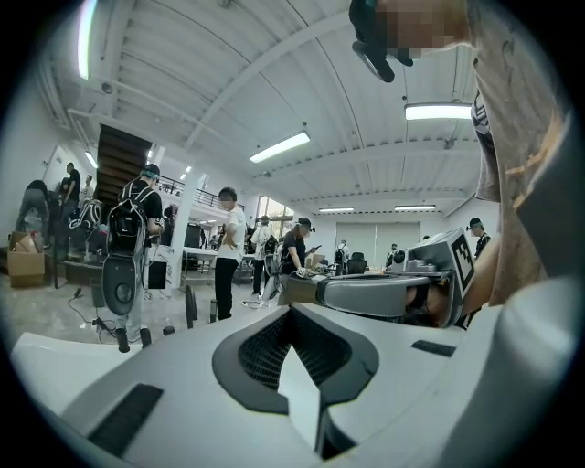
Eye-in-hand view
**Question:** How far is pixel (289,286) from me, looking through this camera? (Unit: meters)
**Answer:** 1.365 meters, roughly.

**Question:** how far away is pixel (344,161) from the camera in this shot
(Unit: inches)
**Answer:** It's about 85.5 inches away.

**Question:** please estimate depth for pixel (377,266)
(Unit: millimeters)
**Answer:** Somewhere near 4452 millimeters.

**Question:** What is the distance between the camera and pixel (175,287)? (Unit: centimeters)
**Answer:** I'd estimate 200.2 centimeters.

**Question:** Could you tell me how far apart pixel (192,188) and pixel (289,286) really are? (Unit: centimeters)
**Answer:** Roughly 257.8 centimeters in a straight line.

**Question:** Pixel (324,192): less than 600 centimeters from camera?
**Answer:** Yes

